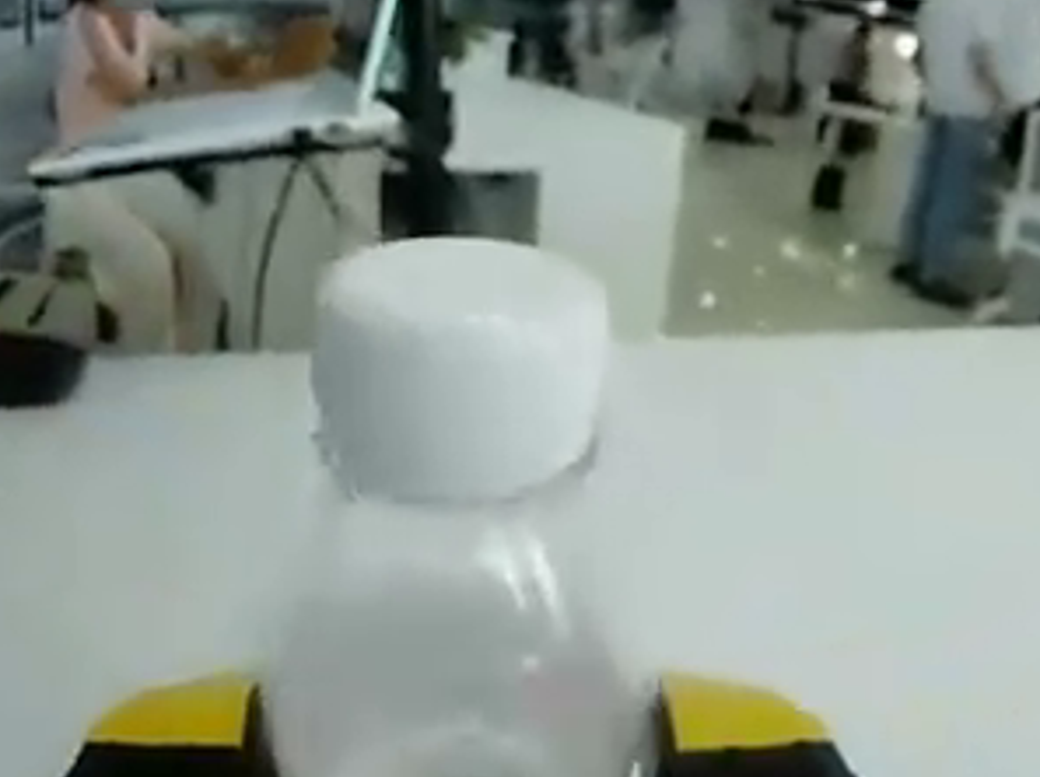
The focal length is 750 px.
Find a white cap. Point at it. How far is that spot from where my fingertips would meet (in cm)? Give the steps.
Where the fingertips would meet: at (515, 659), depth ≈ 12.8 cm
White cap: at (456, 344), depth ≈ 6.9 cm
Ahead = object depth - fingertip depth = 6.9 - 12.8 = -5.9 cm
Right of the fingertips ≈ -1.1 cm
Down from the fingertips ≈ -5.6 cm
Straight-line distance = √(ahead² + right² + down²) = √((-5.9)² + (-1.1)² + (-5.6)²) = 8.2 cm
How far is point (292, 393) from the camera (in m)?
0.432
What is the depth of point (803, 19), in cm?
438.0
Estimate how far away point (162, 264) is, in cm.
158.2
